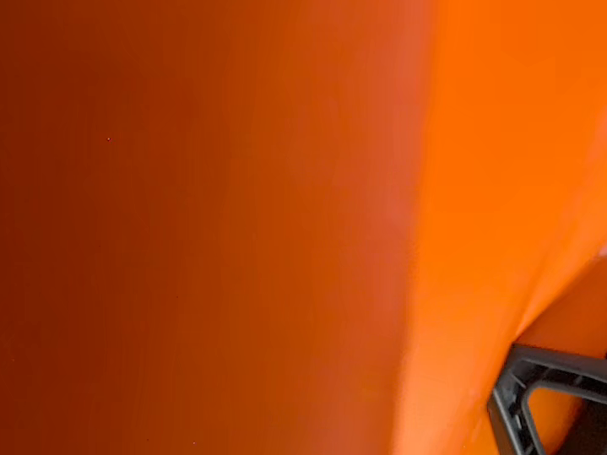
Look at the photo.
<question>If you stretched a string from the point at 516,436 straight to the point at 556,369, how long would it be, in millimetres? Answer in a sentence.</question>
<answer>Taking depth into account, the point at 516,436 and the point at 556,369 are 22 mm apart.</answer>
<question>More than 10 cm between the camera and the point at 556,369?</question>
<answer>Yes</answer>
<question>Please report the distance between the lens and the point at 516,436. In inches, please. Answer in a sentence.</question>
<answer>The estimated depth of the point at 516,436 from the camera is 6.7 in.</answer>
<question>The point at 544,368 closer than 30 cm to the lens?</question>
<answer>Yes</answer>
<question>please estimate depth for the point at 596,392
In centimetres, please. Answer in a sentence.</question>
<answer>The camera sees the point at 596,392 at a depth of 18.0 cm.</answer>
